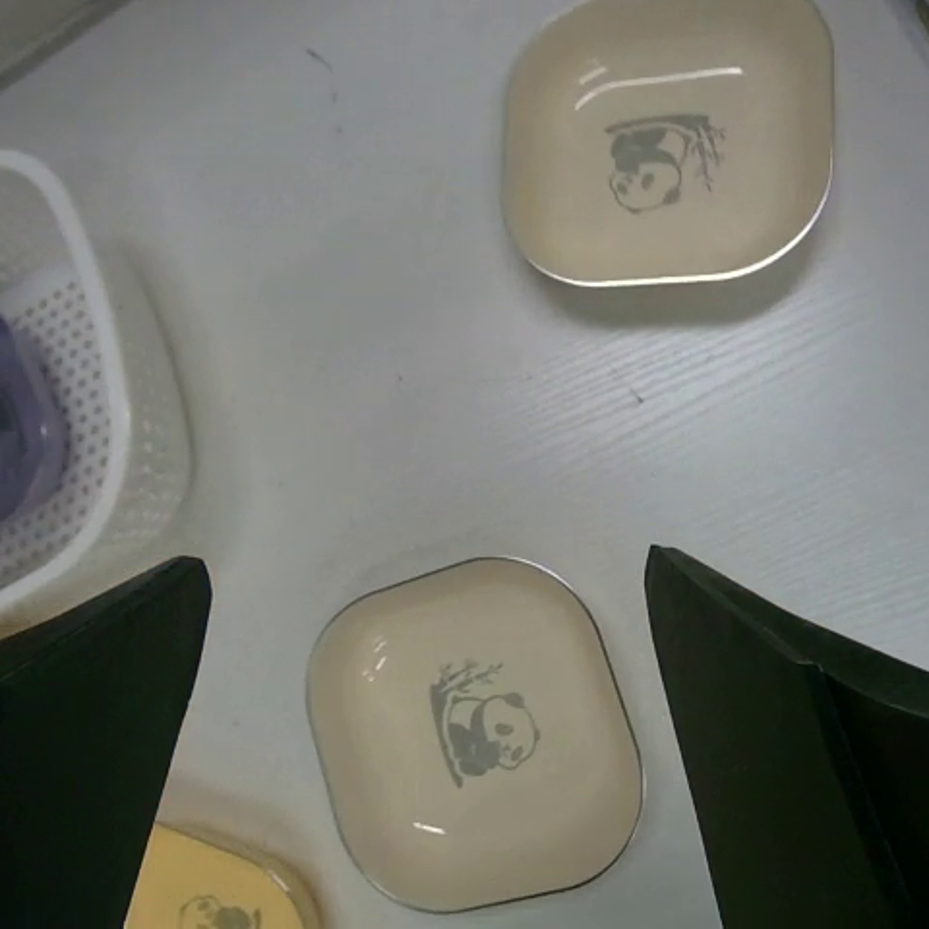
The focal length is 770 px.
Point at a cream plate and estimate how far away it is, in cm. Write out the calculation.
Position in the image: (670, 120)
Opposite edges: (506, 143), (831, 143)
Apparent span = 831 - 506 = 325 px
True span ≈ 15.1 cm
Distance from the camera = focal length · true span / apparent span = 770 · 15.1 / 325 = 35.8 cm
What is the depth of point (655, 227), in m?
0.369
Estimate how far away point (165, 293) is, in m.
0.456
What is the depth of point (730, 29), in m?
0.360
